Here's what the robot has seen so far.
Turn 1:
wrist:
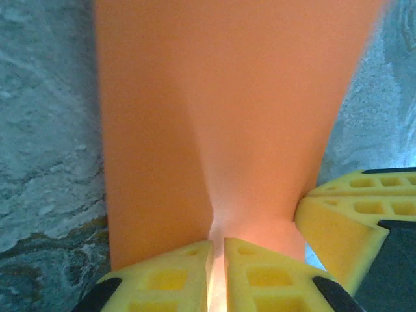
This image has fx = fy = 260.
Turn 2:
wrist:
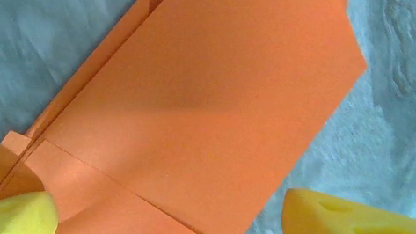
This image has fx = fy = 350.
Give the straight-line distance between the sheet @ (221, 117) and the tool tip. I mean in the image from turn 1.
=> I estimate 5.0 centimeters.
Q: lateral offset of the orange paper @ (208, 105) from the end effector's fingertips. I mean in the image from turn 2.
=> Best guess: 1.4 centimeters right.
